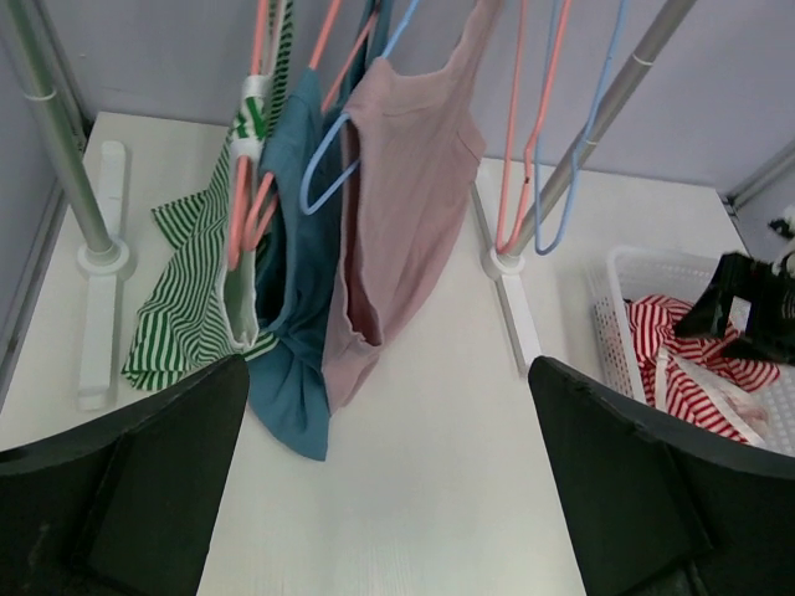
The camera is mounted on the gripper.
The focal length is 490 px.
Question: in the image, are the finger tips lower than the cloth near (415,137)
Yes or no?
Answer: yes

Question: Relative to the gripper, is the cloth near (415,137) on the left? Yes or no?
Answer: no

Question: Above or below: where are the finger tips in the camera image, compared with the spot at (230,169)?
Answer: below

